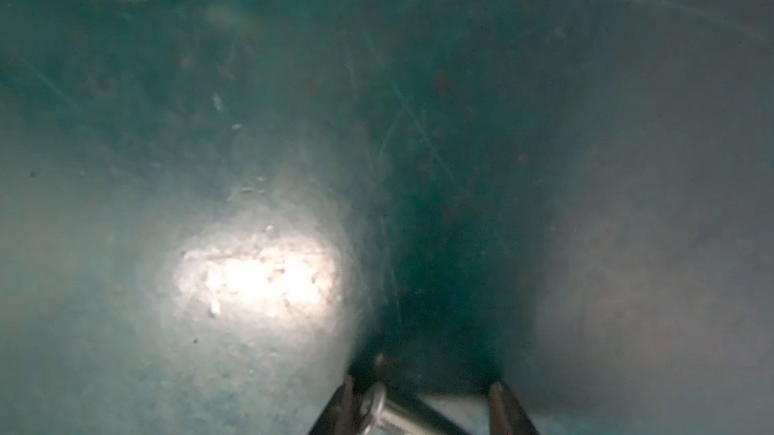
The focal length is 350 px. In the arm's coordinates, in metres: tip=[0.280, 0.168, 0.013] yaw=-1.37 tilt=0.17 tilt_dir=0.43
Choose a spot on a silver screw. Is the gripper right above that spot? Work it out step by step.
Silver screw: at (382, 414)
Going straight down, the gripper lands at: (415, 397)
Gap right in the image: about -0.008 m
Gap up in the image: about -0.001 m
Image right, in the arm's axes = (cos(yaw), sin(yaw)) = (cos(-1.37), sin(-1.37)) = (0.199, -0.980)
Image up, in the arm's axes = (-sin(yaw), cos(yaw)) = (0.980, 0.199)
Move = gap right * image right + gap up * image up = -0.008 * (0.199, -0.980) + (-0.001) * (0.980, 0.199) = (-0.003, 0.008) m
Goal = tip + move = (0.280, 0.168) + (-0.003, 0.008) = (0.277, 0.176) m
Length of the move = sqrt((-0.003)^2 + 0.008^2) = 0.009 m
Lined up (within 0.02 m)? 0.009 < 0.02, so yes
